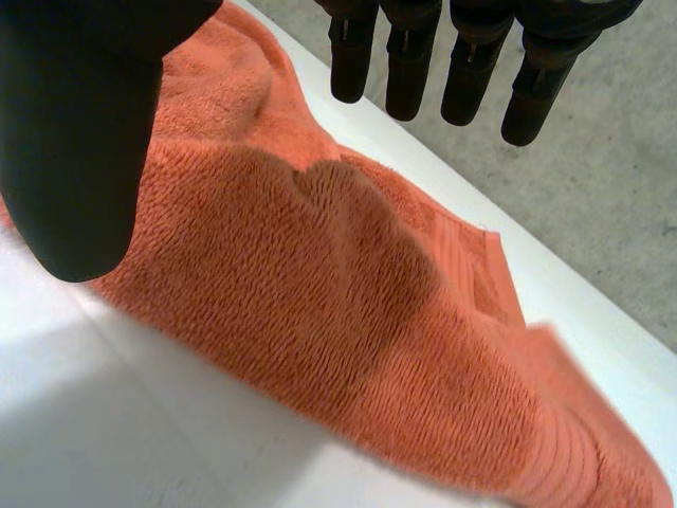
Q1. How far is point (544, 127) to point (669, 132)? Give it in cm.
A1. 12.7

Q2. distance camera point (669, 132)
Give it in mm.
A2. 463

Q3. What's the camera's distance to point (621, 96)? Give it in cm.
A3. 47.4

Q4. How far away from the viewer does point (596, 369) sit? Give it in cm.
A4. 38.8

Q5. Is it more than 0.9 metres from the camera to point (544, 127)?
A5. no

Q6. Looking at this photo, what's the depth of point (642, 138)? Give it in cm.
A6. 47.4

